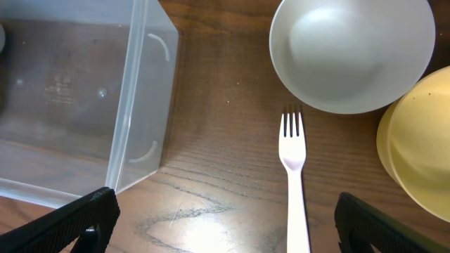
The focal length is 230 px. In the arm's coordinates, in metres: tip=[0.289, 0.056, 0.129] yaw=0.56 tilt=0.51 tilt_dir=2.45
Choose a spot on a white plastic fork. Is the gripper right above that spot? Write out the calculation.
White plastic fork: pixel (291, 144)
Where the gripper would land: (247, 166)
Offset right in the picture: about 0.043 m
Offset up in the picture: about 0.022 m
Picture right, in the arm's axes = (cos(yaw), sin(yaw)) = (cos(0.56), sin(0.56)) = (0.847, 0.531)
Picture up, in the arm's axes = (-sin(yaw), cos(yaw)) = (-0.531, 0.847)
Move = offset right * picture right + offset up * picture up = 0.043 * (0.847, 0.531) + 0.022 * (-0.531, 0.847) = (0.025, 0.041) m
New position = tip + move = (0.289, 0.056) + (0.025, 0.041) = (0.314, 0.097) m
Distance to move = sqrt(0.025^2 + 0.041^2) = 0.048 m
Lined up (within 0.02 m)? 0.048 >= 0.02, so no
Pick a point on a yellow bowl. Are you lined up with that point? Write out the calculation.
Yellow bowl: pixel (413, 134)
Where the gripper would land: (247, 166)
Offset right in the picture: about 0.151 m
Offset up in the picture: about 0.033 m
Picture right, in the arm's axes = (cos(yaw), sin(yaw)) = (cos(0.56), sin(0.56)) = (0.847, 0.531)
Picture up, in the arm's axes = (-sin(yaw), cos(yaw)) = (-0.531, 0.847)
Move = offset right * picture right + offset up * picture up = 0.151 * (0.847, 0.531) + 0.033 * (-0.531, 0.847) = (0.110, 0.108) m
New position = tip + move = (0.289, 0.056) + (0.110, 0.108) = (0.399, 0.164) m
Distance to move = sqrt(0.110^2 + 0.108^2) = 0.154 m
Lined up (within 0.02 m)? 0.154 >= 0.02, so no
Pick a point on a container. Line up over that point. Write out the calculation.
Container: pixel (88, 56)
Where the gripper would land: (247, 166)
Offset right in the picture: about -0.187 m
Offset up in the picture: about 0.124 m
Picture right, in the arm's axes = (cos(yaw), sin(yaw)) = (cos(0.56), sin(0.56)) = (0.847, 0.531)
Picture up, in the arm's axes = (-sin(yaw), cos(yaw)) = (-0.531, 0.847)
Move = offset right * picture right + offset up * picture up = -0.187 * (0.847, 0.531) + 0.124 * (-0.531, 0.847) = (-0.224, 0.006) m
New position = tip + move = (0.289, 0.056) + (-0.224, 0.006) = (0.065, 0.062) m
Distance to move = sqrt((-0.224)^2 + 0.006^2) = 0.224 m
Lined up before the move (within 0.02 m)? 0.224 >= 0.02, so no
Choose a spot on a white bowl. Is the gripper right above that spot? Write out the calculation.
White bowl: pixel (352, 46)
Where the gripper would land: (247, 166)
Offset right in the picture: about 0.102 m
Offset up in the picture: about 0.118 m
Picture right, in the arm's axes = (cos(yaw), sin(yaw)) = (cos(0.56), sin(0.56)) = (0.847, 0.531)
Picture up, in the arm's axes = (-sin(yaw), cos(yaw)) = (-0.531, 0.847)
Move = offset right * picture right + offset up * picture up = 0.102 * (0.847, 0.531) + 0.118 * (-0.531, 0.847) = (0.024, 0.154) m
New position = tip + move = (0.289, 0.056) + (0.024, 0.154) = (0.313, 0.210) m
Distance to move = sqrt(0.024^2 + 0.154^2) = 0.156 m
Lined up (within 0.02 m)? 0.156 >= 0.02, so no
